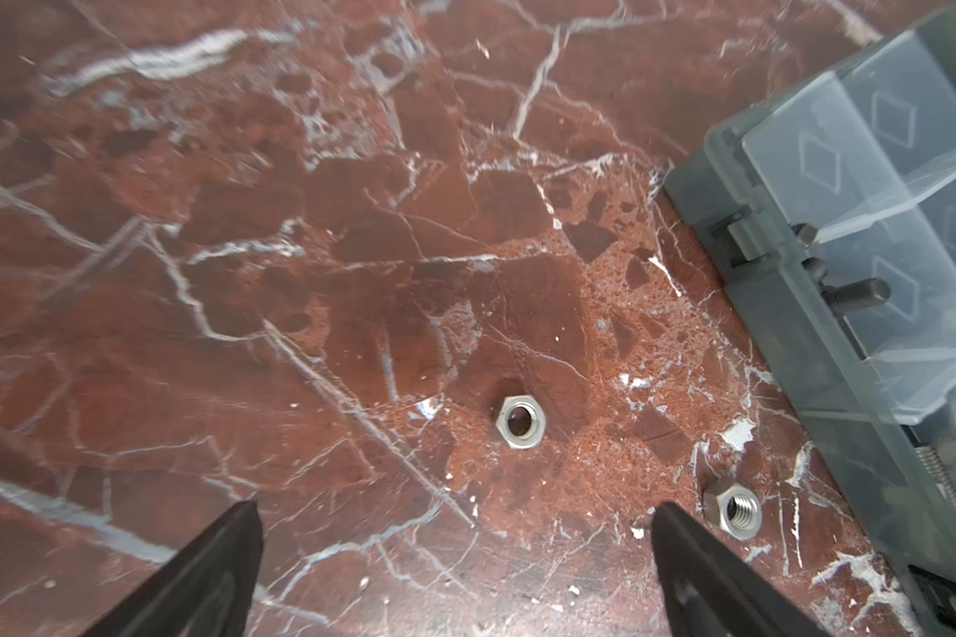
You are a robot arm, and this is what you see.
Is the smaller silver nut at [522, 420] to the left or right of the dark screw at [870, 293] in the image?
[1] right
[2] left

2

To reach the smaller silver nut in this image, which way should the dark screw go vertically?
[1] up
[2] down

2

